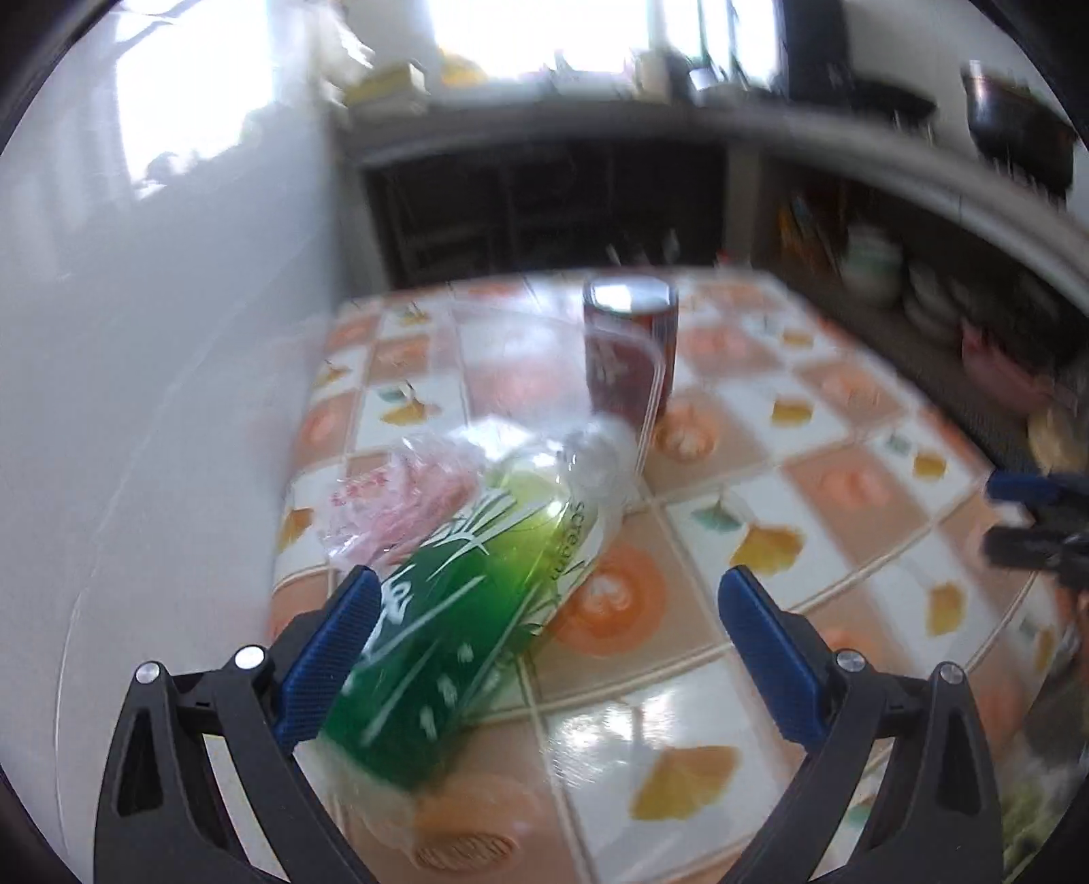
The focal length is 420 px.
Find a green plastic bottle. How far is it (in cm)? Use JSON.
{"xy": [467, 602], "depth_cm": 13.4}
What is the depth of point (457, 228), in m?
1.296
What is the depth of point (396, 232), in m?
1.226
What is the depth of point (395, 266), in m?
1.143
